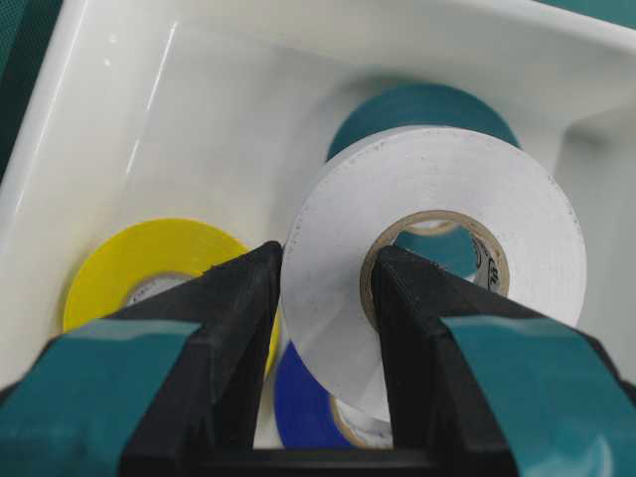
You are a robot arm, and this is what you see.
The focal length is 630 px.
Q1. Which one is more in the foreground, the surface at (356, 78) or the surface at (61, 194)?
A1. the surface at (61, 194)

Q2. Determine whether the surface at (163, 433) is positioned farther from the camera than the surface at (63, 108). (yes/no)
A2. no

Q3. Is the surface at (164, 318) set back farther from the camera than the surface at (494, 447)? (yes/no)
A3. yes

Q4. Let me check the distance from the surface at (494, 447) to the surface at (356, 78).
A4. about 189 mm

